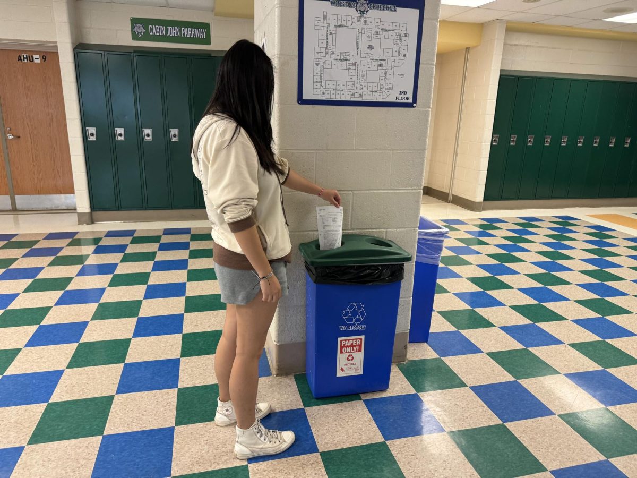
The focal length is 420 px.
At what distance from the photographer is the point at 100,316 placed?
2.95 meters

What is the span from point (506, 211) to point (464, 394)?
526cm

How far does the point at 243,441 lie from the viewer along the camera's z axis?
1741 mm

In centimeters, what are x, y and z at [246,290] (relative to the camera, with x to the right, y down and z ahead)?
(-26, 19, 155)

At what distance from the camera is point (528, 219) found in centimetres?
630

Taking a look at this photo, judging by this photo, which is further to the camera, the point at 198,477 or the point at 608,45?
the point at 608,45

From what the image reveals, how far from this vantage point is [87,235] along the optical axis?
16.0 ft

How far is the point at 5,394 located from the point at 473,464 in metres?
2.24

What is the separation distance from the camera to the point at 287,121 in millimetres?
2031

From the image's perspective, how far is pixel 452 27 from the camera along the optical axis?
615 cm

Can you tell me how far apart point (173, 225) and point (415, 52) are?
4.14 metres

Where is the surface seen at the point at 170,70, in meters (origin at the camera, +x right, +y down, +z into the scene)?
(-1.83, -2.08, 5.22)

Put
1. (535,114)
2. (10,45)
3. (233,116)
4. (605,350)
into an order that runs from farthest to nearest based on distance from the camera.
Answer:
(535,114)
(10,45)
(605,350)
(233,116)

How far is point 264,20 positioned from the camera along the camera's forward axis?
2217mm

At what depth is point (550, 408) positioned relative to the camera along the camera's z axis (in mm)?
2117

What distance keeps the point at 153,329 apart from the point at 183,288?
70cm

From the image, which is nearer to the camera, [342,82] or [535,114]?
[342,82]

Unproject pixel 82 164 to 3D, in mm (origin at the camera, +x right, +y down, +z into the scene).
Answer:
(-2912, -912, 5207)

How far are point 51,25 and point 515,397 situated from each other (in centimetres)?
609

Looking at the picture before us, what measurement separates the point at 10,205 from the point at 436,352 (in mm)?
6090

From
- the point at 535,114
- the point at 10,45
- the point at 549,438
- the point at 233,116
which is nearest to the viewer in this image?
the point at 233,116

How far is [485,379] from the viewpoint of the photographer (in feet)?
7.71
